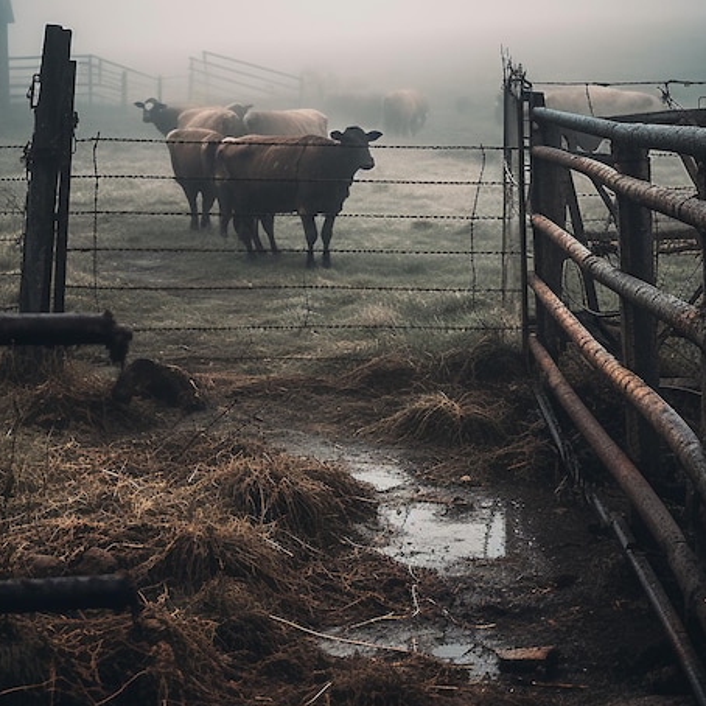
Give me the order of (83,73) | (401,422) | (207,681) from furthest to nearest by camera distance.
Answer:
(83,73) → (401,422) → (207,681)

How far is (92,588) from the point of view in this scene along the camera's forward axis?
2100 mm

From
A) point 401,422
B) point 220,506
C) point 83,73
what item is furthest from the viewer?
point 83,73

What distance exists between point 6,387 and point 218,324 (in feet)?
9.78

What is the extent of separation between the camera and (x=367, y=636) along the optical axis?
4.12m

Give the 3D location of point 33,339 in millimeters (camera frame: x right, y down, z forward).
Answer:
(-562, -23, 2172)

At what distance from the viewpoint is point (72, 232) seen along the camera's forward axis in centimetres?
1640

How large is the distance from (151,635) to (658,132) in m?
2.21

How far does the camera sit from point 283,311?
1061cm

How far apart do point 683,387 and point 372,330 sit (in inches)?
142

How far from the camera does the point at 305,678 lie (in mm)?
3731

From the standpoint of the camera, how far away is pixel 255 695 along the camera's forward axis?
11.7ft

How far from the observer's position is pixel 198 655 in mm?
3671

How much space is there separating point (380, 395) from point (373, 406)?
282 mm

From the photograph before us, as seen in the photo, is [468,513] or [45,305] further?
[45,305]

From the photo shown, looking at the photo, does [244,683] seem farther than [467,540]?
No

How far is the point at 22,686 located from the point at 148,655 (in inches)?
15.0

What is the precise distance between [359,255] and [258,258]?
122cm

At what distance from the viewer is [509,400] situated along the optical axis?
6.80 m

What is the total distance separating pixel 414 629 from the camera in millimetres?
4205

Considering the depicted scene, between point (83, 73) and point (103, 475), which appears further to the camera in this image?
point (83, 73)

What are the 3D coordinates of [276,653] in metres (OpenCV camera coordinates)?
(-0.24, 0.95, 3.86)

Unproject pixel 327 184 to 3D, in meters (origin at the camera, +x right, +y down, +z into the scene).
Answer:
(-0.29, -1.92, 14.08)
